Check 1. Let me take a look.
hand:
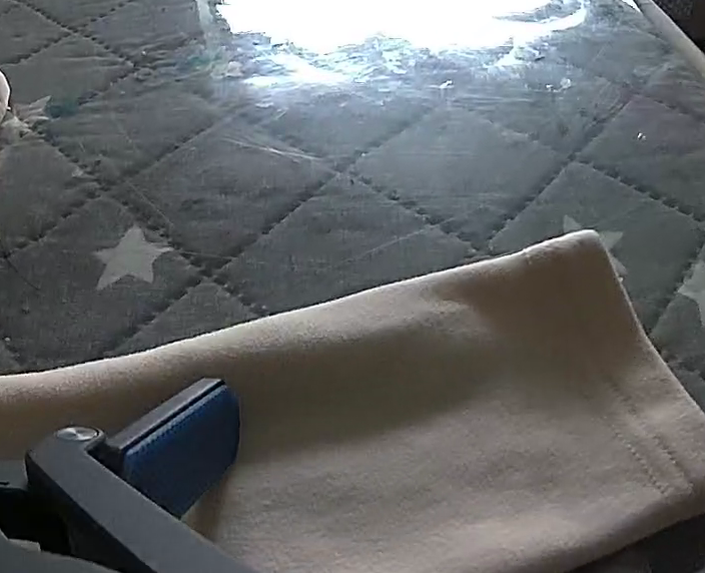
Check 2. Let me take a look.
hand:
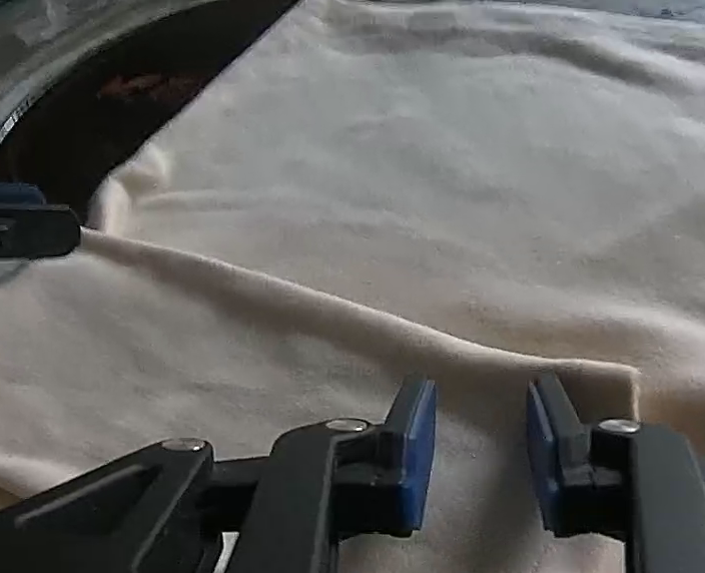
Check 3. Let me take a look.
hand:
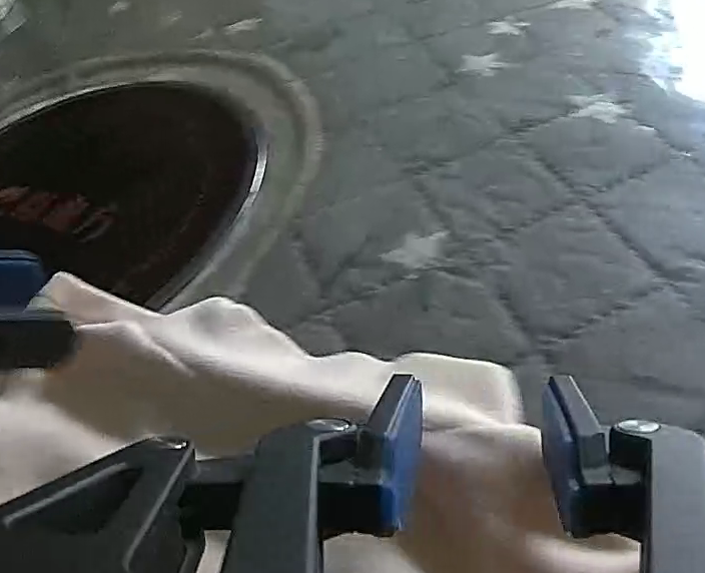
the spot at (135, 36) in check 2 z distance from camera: 44.0 cm
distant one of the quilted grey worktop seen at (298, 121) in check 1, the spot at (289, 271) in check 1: the quilted grey worktop seen at (298, 121) in check 1
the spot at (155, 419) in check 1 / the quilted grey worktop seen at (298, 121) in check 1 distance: 15.5 cm
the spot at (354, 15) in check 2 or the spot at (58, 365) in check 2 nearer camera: the spot at (58, 365) in check 2
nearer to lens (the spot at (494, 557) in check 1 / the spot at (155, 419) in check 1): the spot at (155, 419) in check 1
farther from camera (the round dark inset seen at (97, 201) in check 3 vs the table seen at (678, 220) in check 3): the round dark inset
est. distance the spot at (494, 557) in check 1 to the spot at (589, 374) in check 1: 5.0 cm
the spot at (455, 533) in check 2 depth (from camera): 14.7 cm
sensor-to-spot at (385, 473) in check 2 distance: 10.5 cm
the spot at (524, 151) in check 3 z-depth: 30.5 cm
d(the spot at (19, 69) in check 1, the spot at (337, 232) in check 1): 17.2 cm
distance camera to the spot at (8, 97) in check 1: 25.9 cm
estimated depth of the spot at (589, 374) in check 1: 16.5 cm
